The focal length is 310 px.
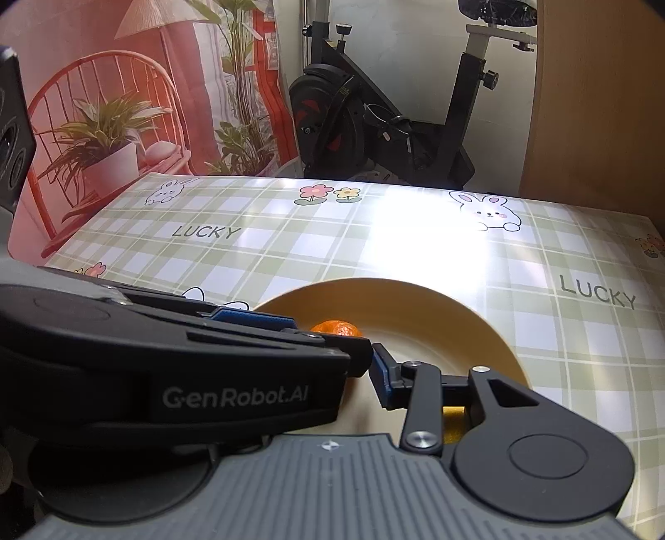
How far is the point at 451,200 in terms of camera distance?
0.321 meters

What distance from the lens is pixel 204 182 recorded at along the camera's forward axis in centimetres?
44.1

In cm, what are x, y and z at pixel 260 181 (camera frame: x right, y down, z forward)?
(-9.6, -12.8, 41.0)

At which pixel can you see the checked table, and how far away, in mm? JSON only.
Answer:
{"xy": [290, 258], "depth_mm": 275}

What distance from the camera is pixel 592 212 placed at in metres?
0.284

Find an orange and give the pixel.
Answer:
(338, 327)

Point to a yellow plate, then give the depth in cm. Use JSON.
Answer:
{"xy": [463, 311], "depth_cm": 17.6}

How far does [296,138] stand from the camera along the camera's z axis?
3.679 ft

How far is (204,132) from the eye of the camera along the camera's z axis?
72.7cm

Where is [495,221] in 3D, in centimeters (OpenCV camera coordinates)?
(16.8, -5.4, 28.2)

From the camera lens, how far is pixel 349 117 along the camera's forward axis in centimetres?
98.5

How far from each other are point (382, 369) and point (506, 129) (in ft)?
3.818

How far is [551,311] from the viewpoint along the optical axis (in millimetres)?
193

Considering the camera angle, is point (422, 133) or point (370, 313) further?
point (422, 133)

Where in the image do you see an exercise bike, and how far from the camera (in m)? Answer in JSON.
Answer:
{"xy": [374, 124], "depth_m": 0.722}

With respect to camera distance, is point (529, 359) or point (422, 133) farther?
point (422, 133)

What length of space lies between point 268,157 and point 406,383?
105.4cm

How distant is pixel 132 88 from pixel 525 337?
2.639 feet

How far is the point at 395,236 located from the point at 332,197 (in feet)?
0.334

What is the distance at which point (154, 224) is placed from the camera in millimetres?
363
